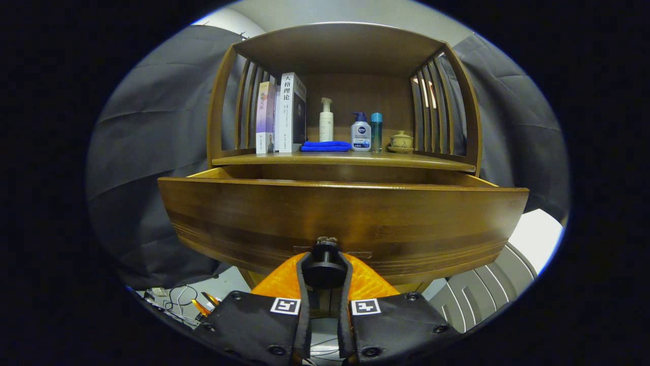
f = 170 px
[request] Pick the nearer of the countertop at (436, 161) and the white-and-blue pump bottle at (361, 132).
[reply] the countertop
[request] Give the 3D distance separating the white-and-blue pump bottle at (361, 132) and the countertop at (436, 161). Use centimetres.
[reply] about 26.8 centimetres
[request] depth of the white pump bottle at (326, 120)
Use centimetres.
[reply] about 46.2 centimetres
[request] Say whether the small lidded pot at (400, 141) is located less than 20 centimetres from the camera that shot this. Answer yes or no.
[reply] no
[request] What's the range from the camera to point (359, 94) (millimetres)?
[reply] about 510 millimetres
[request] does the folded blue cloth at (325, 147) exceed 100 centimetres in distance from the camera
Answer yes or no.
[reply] no
